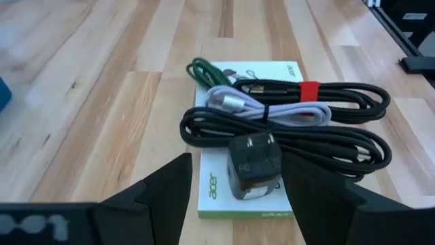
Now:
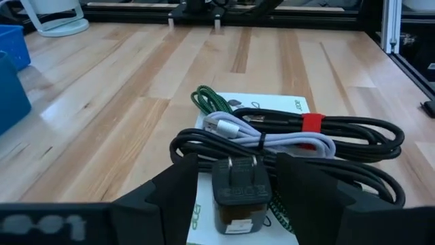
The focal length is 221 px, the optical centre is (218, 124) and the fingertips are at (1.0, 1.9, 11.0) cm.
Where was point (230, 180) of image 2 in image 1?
[247, 155]
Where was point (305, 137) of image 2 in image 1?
[306, 107]
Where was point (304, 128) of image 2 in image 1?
[302, 97]
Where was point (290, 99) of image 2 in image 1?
[283, 65]
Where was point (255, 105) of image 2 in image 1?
[250, 74]
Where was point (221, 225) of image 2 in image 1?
[240, 193]
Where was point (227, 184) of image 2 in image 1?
[246, 160]
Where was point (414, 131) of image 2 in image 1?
[392, 88]
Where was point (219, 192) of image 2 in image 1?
[240, 167]
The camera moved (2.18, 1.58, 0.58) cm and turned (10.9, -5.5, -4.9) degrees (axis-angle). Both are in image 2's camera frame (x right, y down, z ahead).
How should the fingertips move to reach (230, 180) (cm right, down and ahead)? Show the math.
Match in image 1: (247, 155)
Lens distortion: small
Without the rotation = (247, 155) rotated by (-10.9, 5.5, 4.9) degrees = (266, 204)
Parallax in x = 266 − 230 = 36 px
Pixels from centre = 266 − 218 = 48 px
Depth = (focal length × move right − pixels from centre × move ahead) ÷ parallax = (221 × 2.18 − 48 × 0.58) ÷ 36 = (481.78 − 27.84) ÷ 36 = 453.94 ÷ 36 = 12.6 cm
Right of the camera = (x − centre x) × depth ÷ focal length = (230 − 218) × 12.6 ÷ 221 = 0.7 cm
Down from the camera = (y − centre y) × depth ÷ focal length = (180 − 124) × 12.6 ÷ 221 = 3.2 cm
From the fingertips = (right, down, depth) − fingertips = (0.7, 3.2, 12.6) − (1.0, 1.9, 11.0) = (-0.3, 1.3, 1.6) cm
If I closed now, would that point be between the fingertips? maybe
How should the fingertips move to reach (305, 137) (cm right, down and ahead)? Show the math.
Match in image 1: (306, 107)
Lens distortion: small
Without the rotation = (306, 107) rotated by (-10.9, 5.5, 4.9) degrees = (332, 158)
Parallax in x = 332 − 305 = 27 px
Pixels from centre = 332 − 218 = 114 px
Depth = (focal length × move right − pixels from centre × move ahead) ÷ parallax = (221 × 2.18 − 114 × 0.58) ÷ 27 = (481.78 − 66.12) ÷ 27 = 415.66 ÷ 27 = 15.4 cm
Right of the camera = (x − centre x) × depth ÷ focal length = (305 − 218) × 15.4 ÷ 221 = 6.1 cm
Down from the camera = (y − centre y) × depth ÷ focal length = (137 − 124) × 15.4 ÷ 221 = 0.9 cm
From the fingertips = (right, down, depth) − fingertips = (6.1, 0.9, 15.4) − (1.0, 1.9, 11.0) = (5.1, -1.0, 4.4) cm
If I closed now, would that point be between the fingertips? no
